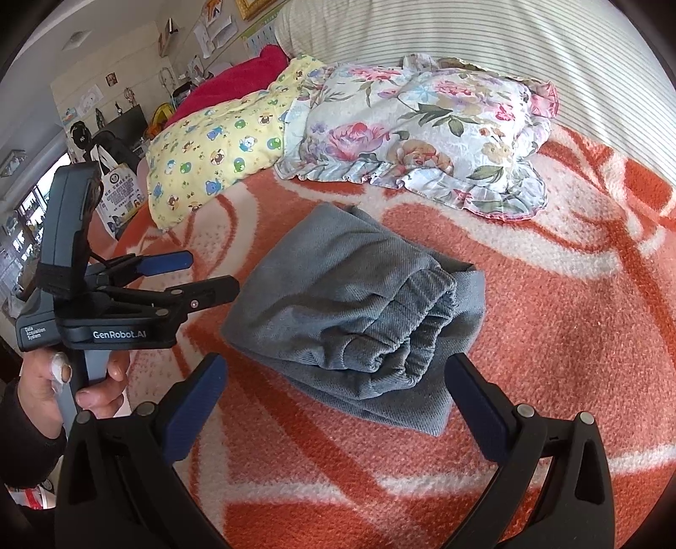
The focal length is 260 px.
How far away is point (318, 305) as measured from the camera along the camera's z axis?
0.203 m

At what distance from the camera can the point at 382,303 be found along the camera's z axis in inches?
6.95

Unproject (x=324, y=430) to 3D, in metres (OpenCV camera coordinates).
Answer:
(-0.009, 0.122, 0.181)

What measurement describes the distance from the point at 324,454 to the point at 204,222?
44.5 centimetres

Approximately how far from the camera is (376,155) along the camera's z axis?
1.167 feet

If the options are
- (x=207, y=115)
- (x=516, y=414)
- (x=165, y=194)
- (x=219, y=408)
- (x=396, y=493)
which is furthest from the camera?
(x=207, y=115)

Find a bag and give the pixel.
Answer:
(121,190)

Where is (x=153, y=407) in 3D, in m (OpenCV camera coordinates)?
(-0.061, 0.043, 0.063)

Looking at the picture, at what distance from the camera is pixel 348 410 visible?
16.9 centimetres

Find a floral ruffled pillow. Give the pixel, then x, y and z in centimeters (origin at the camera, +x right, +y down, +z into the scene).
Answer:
[423,131], at (11.6, -19.5, 29.1)

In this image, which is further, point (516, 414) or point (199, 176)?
point (199, 176)

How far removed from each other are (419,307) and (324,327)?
7.4cm

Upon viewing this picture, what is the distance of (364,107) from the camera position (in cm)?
35.4

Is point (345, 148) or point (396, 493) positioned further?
point (345, 148)

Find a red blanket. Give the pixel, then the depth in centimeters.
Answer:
[237,85], 53.0 centimeters

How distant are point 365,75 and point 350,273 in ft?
1.315

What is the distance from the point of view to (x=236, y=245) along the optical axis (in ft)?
1.237

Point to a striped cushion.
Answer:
[507,47]

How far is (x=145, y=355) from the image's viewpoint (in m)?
0.292

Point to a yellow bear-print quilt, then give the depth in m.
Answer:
(211, 152), 0.419 m

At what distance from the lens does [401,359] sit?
159 millimetres

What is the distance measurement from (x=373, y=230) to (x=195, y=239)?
1.199 feet

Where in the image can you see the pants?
[351, 304]
